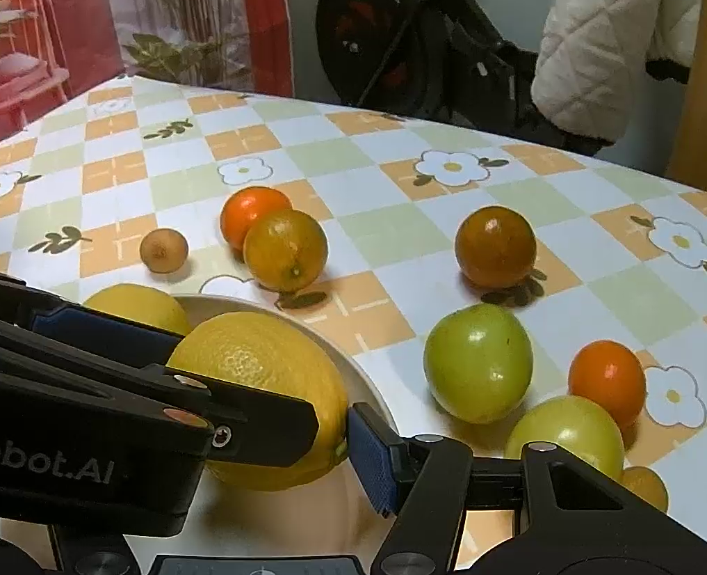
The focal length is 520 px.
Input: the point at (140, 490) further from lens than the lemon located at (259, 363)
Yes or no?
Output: No.
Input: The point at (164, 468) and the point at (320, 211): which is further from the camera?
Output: point at (320, 211)
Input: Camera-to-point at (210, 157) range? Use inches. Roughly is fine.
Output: 16
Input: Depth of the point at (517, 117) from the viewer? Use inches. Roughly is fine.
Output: 39
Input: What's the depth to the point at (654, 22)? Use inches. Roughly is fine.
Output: 22
